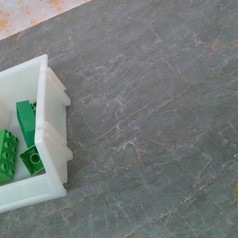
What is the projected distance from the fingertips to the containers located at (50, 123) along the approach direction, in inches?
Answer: 7.5 in
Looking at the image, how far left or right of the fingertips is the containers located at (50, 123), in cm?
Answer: Left 6.3 cm
